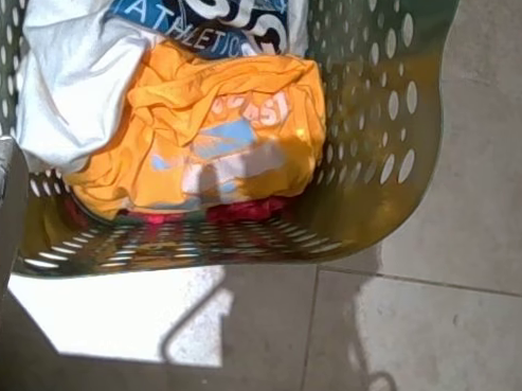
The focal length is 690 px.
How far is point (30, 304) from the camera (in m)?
0.635
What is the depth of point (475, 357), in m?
0.659
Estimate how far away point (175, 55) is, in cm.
49.9
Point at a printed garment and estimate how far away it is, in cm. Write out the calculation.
Location: (216, 144)
Opposite edges: (189, 53), (198, 210)
Size in the image = √((198 - 189)² + (210 - 53)²) = 157 px
Physical size ≈ 12.0 cm
Depth = focal length × physical size / size in the image = 690 × 12.0 / 157 = 52.7 cm
